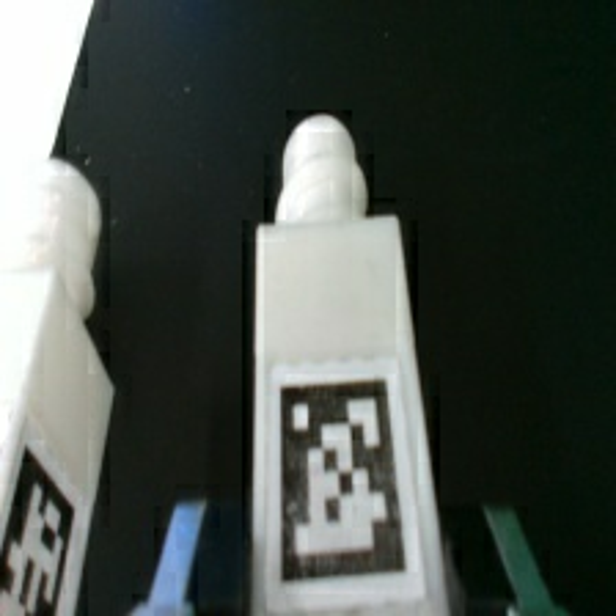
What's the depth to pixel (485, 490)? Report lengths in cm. 10.3 cm
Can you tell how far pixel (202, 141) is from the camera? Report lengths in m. 0.150 m
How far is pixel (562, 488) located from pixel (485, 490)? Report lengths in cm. 1.8 cm
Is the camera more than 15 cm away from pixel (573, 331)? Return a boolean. false
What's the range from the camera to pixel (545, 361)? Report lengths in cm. 11.4 cm
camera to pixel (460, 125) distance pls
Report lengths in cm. 14.6 cm
